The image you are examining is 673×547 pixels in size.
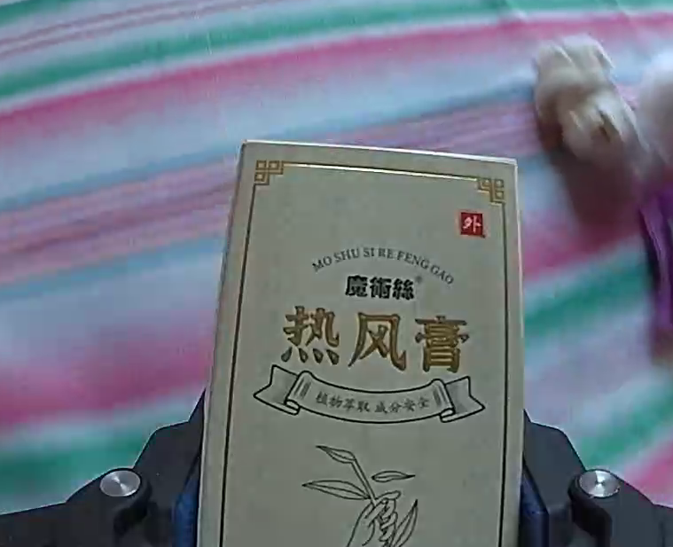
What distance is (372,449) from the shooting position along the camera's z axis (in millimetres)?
84

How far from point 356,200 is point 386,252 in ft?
0.04

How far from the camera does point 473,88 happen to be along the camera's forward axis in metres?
0.19

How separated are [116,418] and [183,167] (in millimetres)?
77

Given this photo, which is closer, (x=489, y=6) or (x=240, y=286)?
(x=240, y=286)

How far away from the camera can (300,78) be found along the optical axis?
0.18m

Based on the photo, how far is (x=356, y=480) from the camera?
0.08m

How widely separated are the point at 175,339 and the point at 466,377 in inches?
3.25

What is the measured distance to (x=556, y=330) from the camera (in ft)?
0.51

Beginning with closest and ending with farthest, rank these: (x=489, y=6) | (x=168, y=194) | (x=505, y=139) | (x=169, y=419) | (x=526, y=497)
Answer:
(x=526, y=497)
(x=169, y=419)
(x=168, y=194)
(x=505, y=139)
(x=489, y=6)

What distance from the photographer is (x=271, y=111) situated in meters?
0.17

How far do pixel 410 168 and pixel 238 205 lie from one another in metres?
0.03

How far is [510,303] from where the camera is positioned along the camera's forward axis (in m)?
0.10

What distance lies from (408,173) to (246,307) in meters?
0.04

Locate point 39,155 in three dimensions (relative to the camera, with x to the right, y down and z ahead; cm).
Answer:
(-9.7, -3.6, 15.5)

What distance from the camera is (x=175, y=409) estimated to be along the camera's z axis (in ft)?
0.44

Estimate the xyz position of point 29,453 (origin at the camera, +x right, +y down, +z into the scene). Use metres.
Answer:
(-0.079, 0.048, 0.121)

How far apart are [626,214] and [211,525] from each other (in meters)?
0.17

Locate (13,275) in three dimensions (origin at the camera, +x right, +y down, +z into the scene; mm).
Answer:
(-94, 2, 139)

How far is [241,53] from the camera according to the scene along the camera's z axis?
0.18 m

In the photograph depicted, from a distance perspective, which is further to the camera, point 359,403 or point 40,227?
point 40,227

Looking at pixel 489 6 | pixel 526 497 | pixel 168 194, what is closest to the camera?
pixel 526 497
